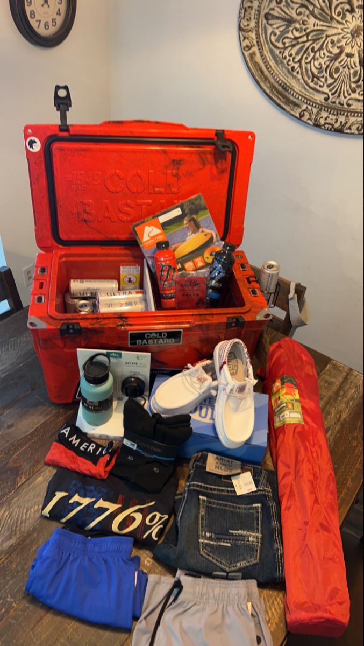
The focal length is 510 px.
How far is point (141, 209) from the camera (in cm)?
151.3
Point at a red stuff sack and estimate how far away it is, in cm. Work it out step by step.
Pixel: (306, 495)
Opposite edges: (287, 338), (324, 635)
Span in the image = sqrt((324 - 287)^2 + (635 - 338)^2) = 299 px
True span: about 68.9 cm
Depth = focal length * true span / span in the image = 510 * 68.9 / 299 = 117.5 cm
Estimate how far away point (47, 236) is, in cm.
148.2
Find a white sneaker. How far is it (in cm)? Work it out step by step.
Pixel: (234, 393)
Opposite edges: (233, 338), (235, 447)
Span in the image = sqrt((235 - 233)^2 + (447 - 338)^2) = 109 px
True span: about 26.7 cm
Depth = focal length * true span / span in the image = 510 * 26.7 / 109 = 124.9 cm
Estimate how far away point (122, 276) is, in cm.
156.5
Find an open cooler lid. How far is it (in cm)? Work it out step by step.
Pixel: (130, 177)
Opposite edges: (31, 181), (248, 171)
Span in the image = sqrt((248 - 31)^2 + (181 - 171)^2) = 217 px
True span: about 62.2 cm
Depth = focal length * true span / span in the image = 510 * 62.2 / 217 = 146.2 cm
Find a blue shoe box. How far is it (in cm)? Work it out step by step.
Pixel: (209, 433)
Opposite edges: (148, 408), (265, 443)
Span in the image = sqrt((265 - 148)^2 + (443 - 408)^2) = 122 px
True span: about 30.0 cm
Depth = focal length * true span / span in the image = 510 * 30.0 / 122 = 125.4 cm
